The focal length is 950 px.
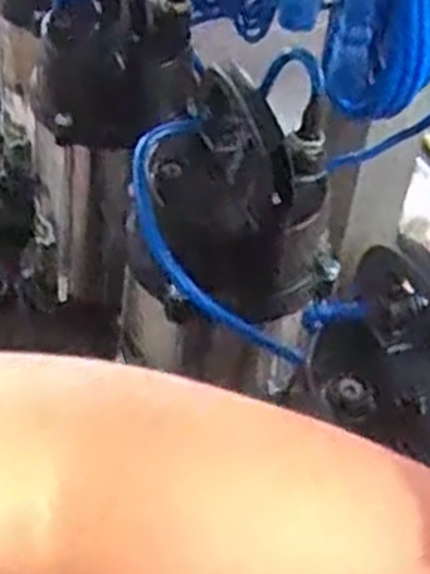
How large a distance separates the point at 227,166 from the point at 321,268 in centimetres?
8.3

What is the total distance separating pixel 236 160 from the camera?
1.868 feet

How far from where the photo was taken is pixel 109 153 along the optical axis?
701mm

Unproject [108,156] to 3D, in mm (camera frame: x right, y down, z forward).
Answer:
(-80, -97, 702)

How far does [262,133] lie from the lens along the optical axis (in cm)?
56.4

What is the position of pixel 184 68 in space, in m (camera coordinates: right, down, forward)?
(-0.022, -0.157, 0.669)

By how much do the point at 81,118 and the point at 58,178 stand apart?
0.201 ft

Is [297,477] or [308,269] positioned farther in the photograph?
[308,269]

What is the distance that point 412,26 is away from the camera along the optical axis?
0.640 m

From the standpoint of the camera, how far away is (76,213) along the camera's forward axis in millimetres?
747

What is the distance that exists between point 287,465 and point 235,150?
1.068ft

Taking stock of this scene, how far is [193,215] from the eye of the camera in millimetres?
575

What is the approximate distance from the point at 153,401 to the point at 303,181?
1.065 ft

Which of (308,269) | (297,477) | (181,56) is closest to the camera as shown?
(297,477)

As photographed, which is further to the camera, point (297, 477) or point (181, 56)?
point (181, 56)

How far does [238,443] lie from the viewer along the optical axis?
26.6 centimetres

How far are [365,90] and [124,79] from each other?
0.565ft

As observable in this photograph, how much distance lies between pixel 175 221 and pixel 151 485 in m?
0.335

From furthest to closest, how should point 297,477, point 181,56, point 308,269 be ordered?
point 181,56
point 308,269
point 297,477

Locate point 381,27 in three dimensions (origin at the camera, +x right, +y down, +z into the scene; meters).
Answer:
(0.115, -0.177, 0.639)

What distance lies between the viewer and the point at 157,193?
576mm

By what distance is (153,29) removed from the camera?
0.675m
